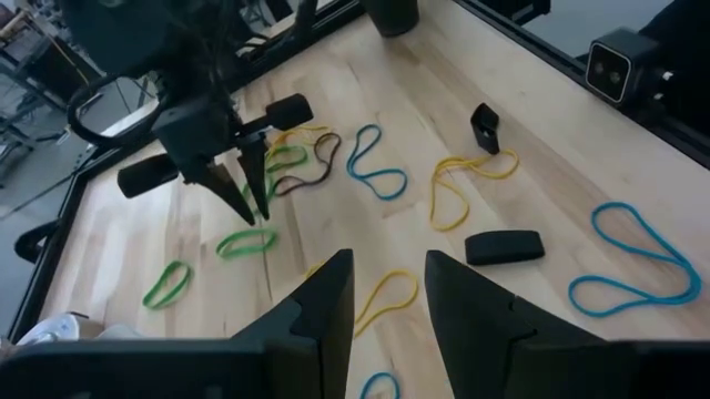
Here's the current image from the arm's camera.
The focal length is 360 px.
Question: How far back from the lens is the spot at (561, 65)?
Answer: Around 369 mm.

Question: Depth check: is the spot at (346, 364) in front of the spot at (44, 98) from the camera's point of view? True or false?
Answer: True.

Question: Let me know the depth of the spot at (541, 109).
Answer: Around 349 mm.

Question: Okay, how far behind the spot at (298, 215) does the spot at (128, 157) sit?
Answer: Around 269 mm.

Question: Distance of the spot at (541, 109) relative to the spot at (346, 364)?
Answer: Around 345 mm.

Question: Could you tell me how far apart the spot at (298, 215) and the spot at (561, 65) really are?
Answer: Around 320 mm.

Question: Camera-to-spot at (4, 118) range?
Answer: Around 3546 mm.

